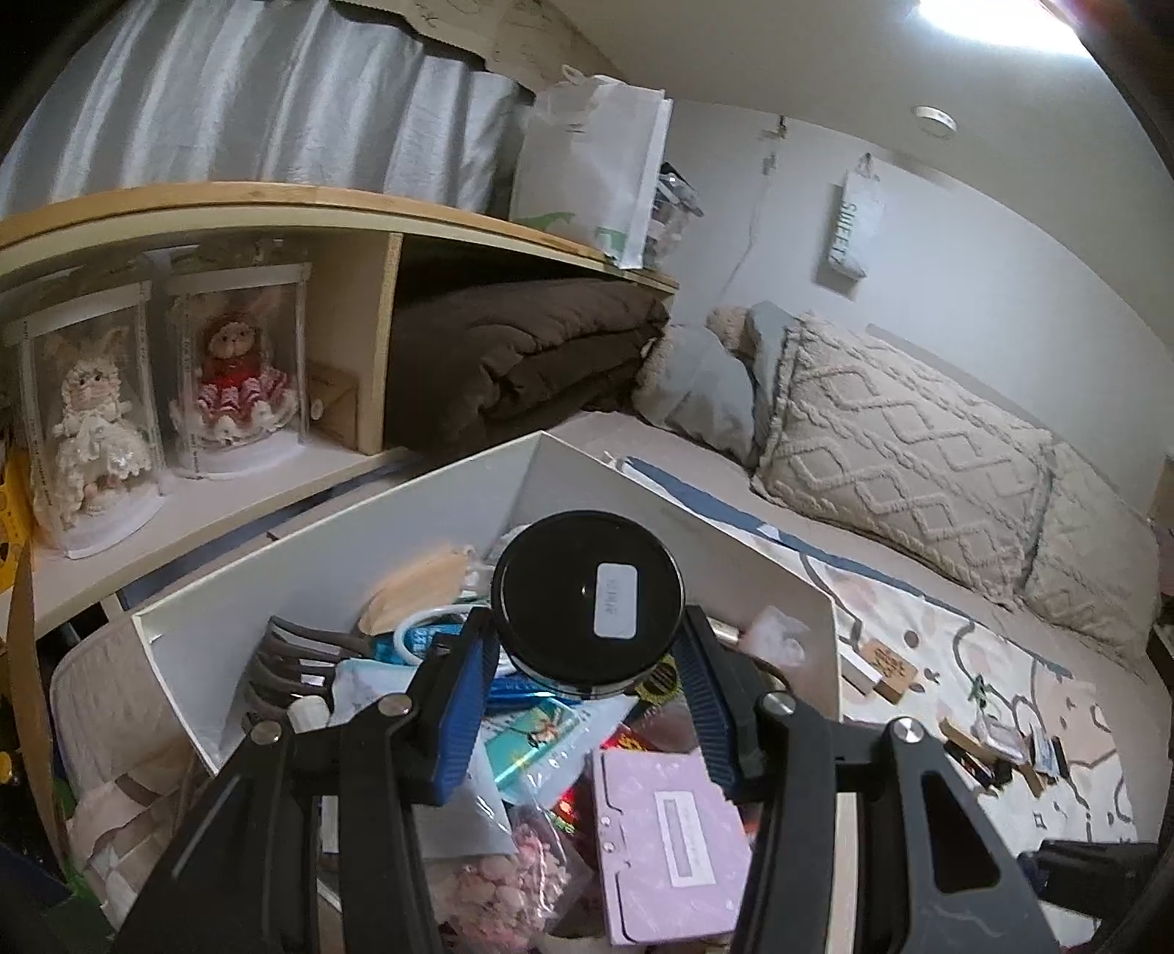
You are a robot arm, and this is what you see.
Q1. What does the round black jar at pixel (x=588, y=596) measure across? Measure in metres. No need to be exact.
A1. ~0.05 m

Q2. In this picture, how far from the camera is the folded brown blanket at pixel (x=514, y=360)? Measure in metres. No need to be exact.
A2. ~0.50 m

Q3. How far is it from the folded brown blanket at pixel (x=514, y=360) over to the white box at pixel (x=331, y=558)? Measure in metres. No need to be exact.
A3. ~0.37 m

